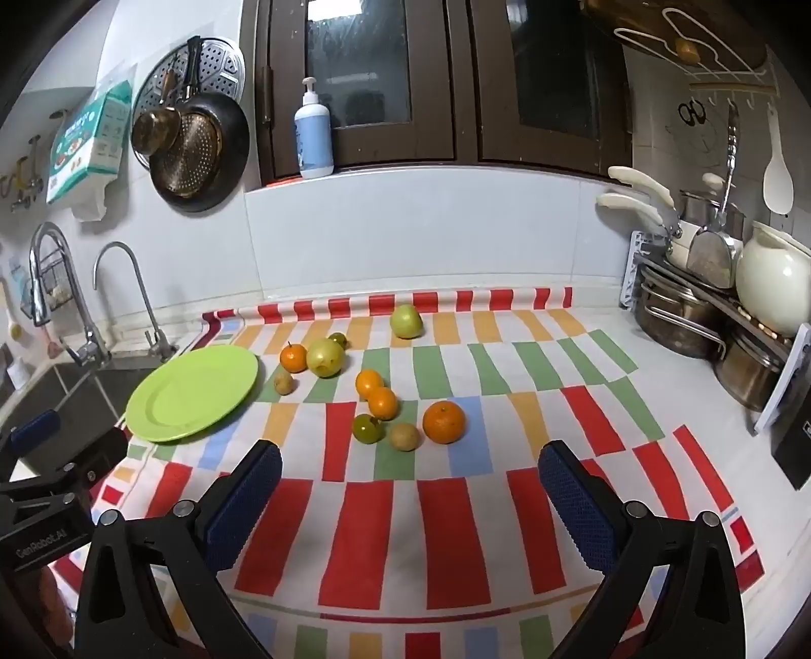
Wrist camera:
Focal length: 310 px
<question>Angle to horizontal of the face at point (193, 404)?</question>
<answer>Around 1 degree</answer>
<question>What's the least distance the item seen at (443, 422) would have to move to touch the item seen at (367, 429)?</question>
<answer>Around 4cm</answer>
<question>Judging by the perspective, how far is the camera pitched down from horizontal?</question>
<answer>Around 28 degrees</answer>
